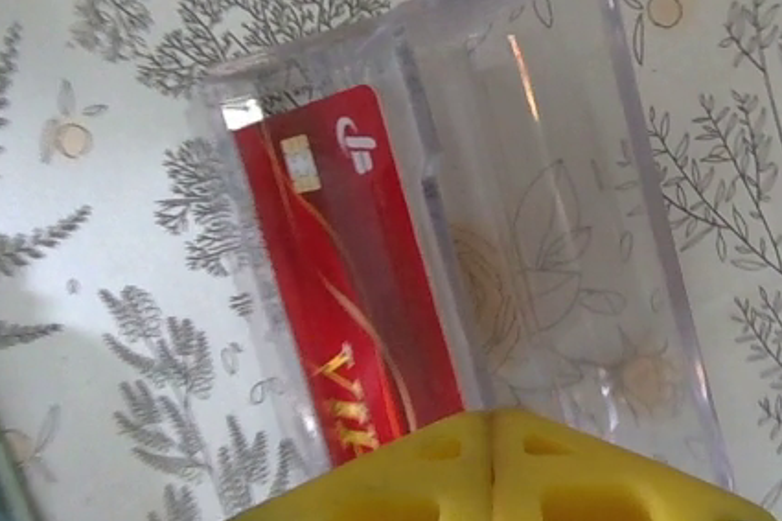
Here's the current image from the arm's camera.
Q: to reach the red card near (319, 162) the gripper should move how much each direction in its frame
Answer in inches. A rough figure will do. Format: JSON Use signs: + is left and up and forward.
A: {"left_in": 1, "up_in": 1, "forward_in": 2}
